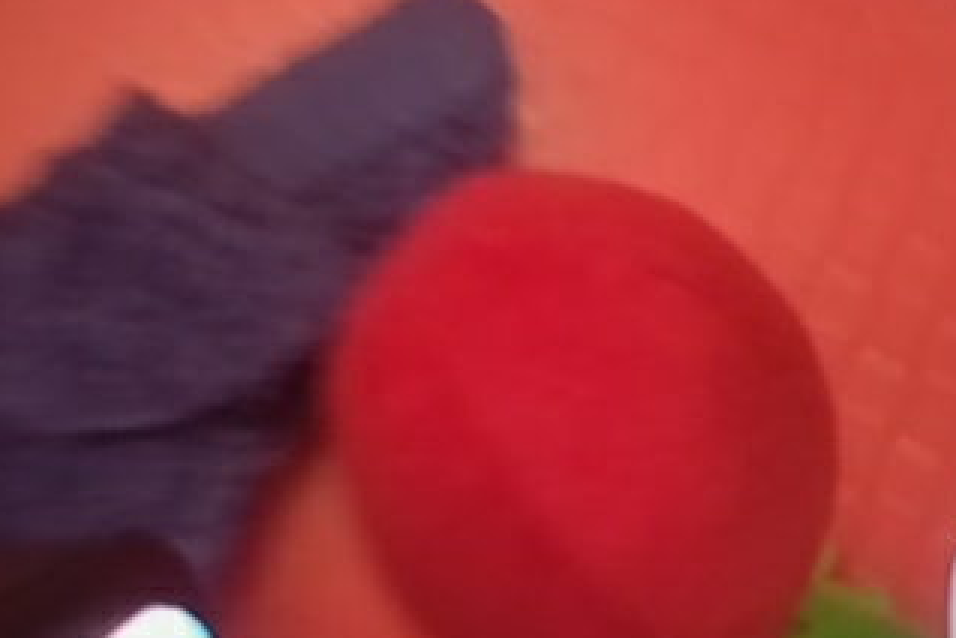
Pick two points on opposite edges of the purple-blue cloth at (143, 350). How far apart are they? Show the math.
Real size ≈ 4.0 cm
Opposite edges: (38, 181), (243, 510)
Apparent size = sqrt((243 - 38)^2 + (510 - 181)^2) = 388 px
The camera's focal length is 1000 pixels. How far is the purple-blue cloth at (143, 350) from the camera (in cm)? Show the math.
Depth = focal length * real size / apparent size = 1000 * 4.0 / 388 = 10.3 cm
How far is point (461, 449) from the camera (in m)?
0.08
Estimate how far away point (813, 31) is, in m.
0.14
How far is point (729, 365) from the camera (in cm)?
8.2
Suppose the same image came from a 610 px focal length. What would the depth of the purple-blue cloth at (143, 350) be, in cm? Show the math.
Depth = focal length * real size / apparent size = 610 * 4.0 / 388 = 6.3 cm
